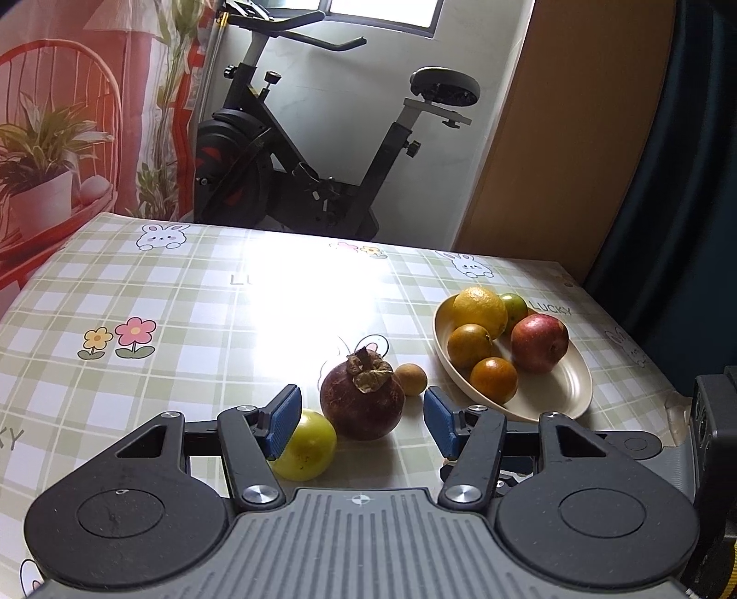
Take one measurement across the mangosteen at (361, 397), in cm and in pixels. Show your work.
True span ~ 5.9 cm
Edge pixels: (337, 365), (389, 432)
Apparent span = sqrt((389 - 337)**2 + (432 - 365)**2) = 85 px
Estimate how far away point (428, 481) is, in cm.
22.3
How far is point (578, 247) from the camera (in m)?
0.636
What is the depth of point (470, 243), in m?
0.712
